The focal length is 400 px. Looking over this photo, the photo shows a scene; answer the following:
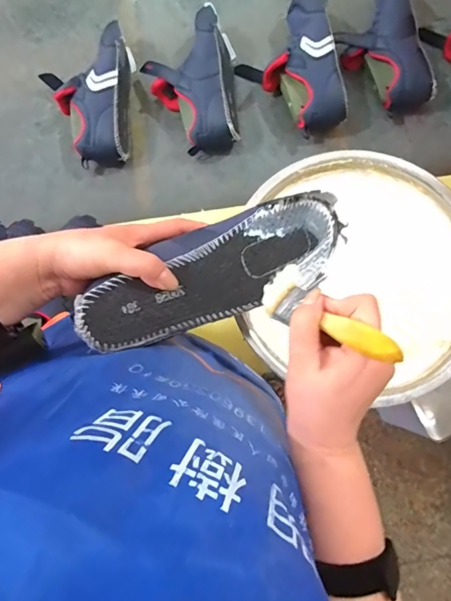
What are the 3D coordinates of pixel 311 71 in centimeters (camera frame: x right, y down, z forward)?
(14.5, -38.5, 65.1)

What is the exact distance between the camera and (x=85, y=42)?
2.556ft

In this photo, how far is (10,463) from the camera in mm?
193

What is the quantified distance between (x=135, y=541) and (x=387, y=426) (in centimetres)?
129.9

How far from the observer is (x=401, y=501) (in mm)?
1278

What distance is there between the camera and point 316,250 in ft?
1.270

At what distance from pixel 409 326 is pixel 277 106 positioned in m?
0.467

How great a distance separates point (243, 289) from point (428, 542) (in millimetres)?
1314

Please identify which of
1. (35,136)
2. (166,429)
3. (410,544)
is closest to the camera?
(166,429)

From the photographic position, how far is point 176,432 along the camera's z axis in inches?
9.66

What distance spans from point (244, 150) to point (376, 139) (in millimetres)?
240

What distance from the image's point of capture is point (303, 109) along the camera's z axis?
663mm

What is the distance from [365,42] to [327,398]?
691 millimetres

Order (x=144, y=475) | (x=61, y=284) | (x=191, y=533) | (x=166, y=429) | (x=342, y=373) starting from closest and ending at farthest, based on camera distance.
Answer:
(x=191, y=533), (x=144, y=475), (x=166, y=429), (x=342, y=373), (x=61, y=284)

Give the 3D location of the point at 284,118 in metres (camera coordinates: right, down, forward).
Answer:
(0.112, -0.343, 0.735)

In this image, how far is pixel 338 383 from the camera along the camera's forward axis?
28.6cm

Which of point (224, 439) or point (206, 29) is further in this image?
point (206, 29)

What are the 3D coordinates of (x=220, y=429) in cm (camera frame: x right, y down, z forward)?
(-0.3, 8.5, 27.4)

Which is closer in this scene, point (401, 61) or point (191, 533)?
point (191, 533)

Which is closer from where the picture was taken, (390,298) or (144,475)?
(144,475)

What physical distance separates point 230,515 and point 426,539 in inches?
54.17

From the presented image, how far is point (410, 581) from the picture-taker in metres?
1.253

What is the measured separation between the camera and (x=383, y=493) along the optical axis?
1.283 meters
